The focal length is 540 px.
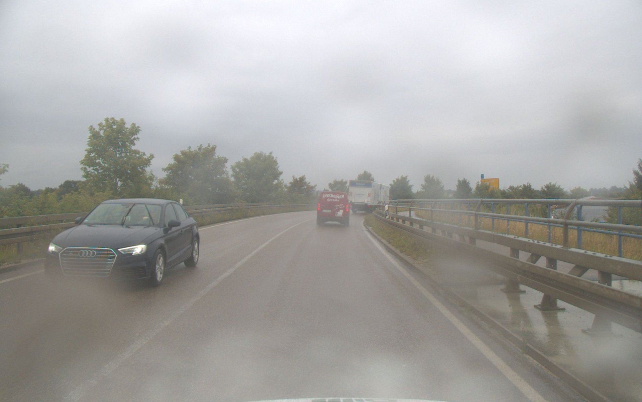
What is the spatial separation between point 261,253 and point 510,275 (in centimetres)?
862

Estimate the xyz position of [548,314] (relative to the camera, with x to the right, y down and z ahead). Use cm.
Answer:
(279, 139, 678)

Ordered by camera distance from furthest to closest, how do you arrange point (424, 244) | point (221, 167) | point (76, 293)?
point (221, 167), point (424, 244), point (76, 293)

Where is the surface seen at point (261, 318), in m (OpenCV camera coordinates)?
(-0.84, 1.50, 7.02)

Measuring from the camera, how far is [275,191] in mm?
57300

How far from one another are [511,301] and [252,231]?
18.2 m

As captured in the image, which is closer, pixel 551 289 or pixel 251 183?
pixel 551 289

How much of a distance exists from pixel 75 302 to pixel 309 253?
26.8ft

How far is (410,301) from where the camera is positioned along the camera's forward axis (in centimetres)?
828

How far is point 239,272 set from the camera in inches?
442

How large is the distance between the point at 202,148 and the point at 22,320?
36.3m

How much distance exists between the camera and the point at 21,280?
9.69 metres

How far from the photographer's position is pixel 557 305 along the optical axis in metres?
7.07

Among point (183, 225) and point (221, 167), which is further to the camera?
point (221, 167)

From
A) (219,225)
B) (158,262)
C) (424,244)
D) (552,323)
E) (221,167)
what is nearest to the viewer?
(552,323)

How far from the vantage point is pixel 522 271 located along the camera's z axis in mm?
7547

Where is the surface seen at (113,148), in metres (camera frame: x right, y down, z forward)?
(-10.93, -2.41, 27.71)

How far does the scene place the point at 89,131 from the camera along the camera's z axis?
91.2ft

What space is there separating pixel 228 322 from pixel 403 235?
14.4 m

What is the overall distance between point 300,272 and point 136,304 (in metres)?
4.32

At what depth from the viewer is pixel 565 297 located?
6.14 meters

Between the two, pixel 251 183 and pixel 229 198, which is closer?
pixel 229 198

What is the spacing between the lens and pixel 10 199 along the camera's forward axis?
17.3 meters
